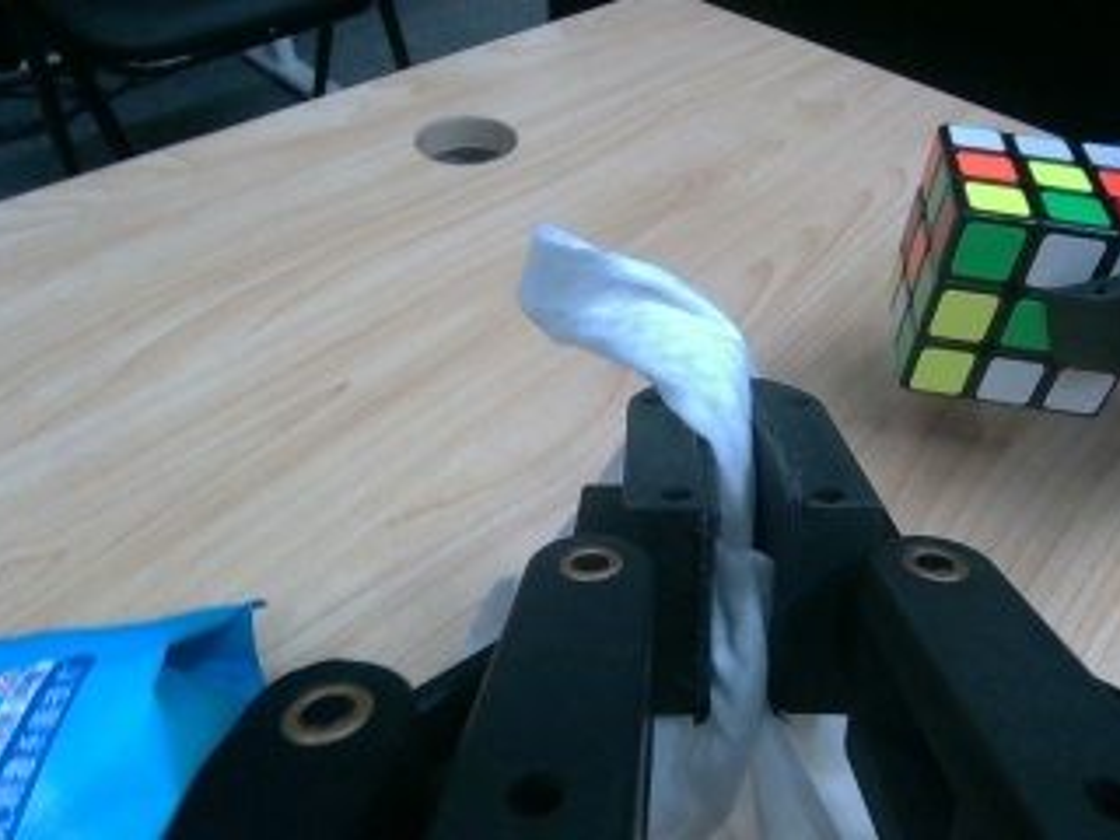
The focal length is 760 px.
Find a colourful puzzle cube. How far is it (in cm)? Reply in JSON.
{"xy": [1041, 215], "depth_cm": 17.7}
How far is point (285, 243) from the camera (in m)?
0.308
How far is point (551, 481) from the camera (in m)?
0.234
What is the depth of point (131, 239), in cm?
30.2
